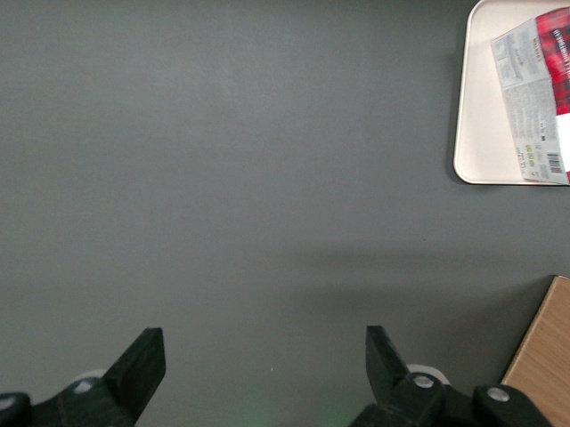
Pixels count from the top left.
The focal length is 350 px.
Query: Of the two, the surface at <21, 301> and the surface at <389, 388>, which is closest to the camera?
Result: The surface at <389, 388>
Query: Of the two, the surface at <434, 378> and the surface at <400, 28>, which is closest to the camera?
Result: The surface at <434, 378>
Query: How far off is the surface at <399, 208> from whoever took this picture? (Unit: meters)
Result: Approx. 0.552 m
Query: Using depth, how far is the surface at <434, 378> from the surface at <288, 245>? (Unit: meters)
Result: Approx. 0.465 m
